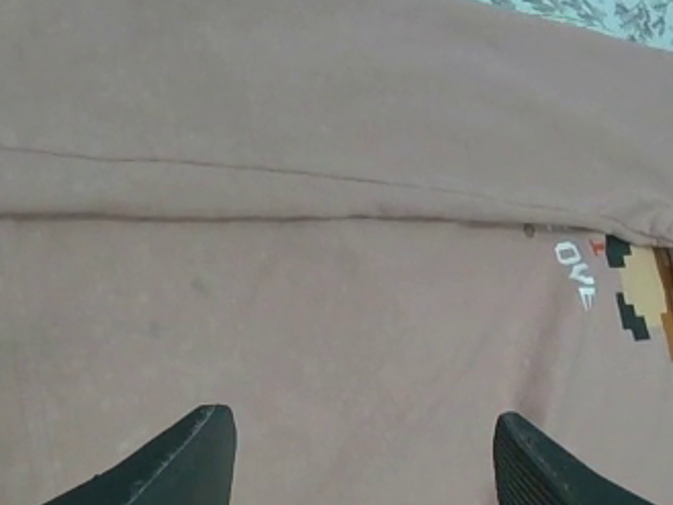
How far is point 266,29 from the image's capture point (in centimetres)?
34.9

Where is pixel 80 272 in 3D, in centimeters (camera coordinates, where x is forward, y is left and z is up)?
(28.0, 8.8, -0.7)

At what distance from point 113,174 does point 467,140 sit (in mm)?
174

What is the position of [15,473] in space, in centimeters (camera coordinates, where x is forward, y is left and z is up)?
(25.0, 10.1, -7.0)

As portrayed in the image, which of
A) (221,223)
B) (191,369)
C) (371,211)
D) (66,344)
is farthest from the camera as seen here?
(371,211)

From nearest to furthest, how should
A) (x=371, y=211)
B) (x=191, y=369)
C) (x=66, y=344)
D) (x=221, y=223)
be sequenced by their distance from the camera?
(x=66, y=344) → (x=191, y=369) → (x=221, y=223) → (x=371, y=211)

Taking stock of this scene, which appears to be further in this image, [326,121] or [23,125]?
[326,121]

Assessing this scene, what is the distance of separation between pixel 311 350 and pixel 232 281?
0.138 feet

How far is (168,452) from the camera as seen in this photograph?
0.114 metres

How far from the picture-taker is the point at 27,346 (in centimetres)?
26.4

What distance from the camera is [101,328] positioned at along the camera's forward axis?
27.8 centimetres

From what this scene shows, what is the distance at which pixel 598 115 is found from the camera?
0.443 m

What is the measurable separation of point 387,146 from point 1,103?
0.526ft

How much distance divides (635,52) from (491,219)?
17.4 centimetres

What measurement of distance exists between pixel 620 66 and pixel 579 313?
0.523ft

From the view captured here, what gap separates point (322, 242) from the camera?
335 millimetres

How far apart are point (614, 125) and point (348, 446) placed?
0.250 m

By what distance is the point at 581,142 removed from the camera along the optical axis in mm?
432

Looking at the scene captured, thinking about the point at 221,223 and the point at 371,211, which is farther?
the point at 371,211

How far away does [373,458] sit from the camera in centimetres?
31.8

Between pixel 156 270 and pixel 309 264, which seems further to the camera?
pixel 309 264

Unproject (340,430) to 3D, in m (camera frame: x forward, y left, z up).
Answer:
(0.314, -0.002, -0.071)

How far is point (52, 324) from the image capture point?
27.0cm
